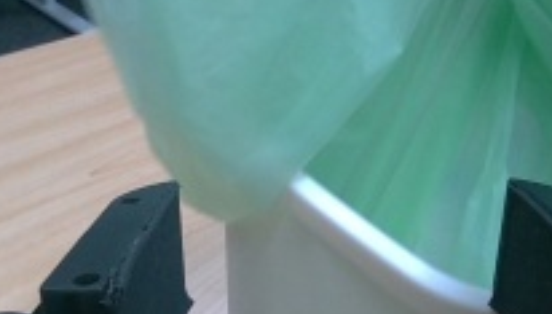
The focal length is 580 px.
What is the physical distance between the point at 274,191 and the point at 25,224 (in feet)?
0.77

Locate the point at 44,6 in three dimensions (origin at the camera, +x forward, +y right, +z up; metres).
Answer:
(2.108, -0.801, 0.514)

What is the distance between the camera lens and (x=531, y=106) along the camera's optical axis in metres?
0.15

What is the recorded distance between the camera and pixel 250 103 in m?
0.15

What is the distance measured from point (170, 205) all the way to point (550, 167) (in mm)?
108

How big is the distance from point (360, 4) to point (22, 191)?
278 mm

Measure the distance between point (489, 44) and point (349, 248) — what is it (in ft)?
0.23

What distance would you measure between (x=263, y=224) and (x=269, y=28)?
5.5 centimetres

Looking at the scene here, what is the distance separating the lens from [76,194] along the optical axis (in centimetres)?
35.8

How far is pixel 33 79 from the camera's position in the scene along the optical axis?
467 millimetres

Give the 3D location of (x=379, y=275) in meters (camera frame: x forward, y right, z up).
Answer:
(0.116, 0.021, -0.024)

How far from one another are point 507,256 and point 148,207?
0.06 metres

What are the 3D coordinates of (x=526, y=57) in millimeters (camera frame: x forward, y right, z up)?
(154, 66, 26)

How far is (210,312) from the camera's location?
0.953ft

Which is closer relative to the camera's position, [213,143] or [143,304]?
[143,304]

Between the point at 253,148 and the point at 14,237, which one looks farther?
the point at 14,237

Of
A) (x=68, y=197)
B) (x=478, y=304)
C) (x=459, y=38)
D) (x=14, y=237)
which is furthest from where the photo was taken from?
(x=68, y=197)

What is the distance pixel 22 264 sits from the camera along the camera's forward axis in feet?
1.01

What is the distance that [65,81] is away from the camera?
46.6 cm

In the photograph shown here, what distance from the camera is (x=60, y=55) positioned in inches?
19.84

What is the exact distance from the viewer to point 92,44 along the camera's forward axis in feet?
1.72

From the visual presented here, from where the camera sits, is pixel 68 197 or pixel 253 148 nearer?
pixel 253 148

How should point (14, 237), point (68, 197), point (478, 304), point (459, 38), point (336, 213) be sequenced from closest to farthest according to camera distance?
point (478, 304) → point (336, 213) → point (459, 38) → point (14, 237) → point (68, 197)
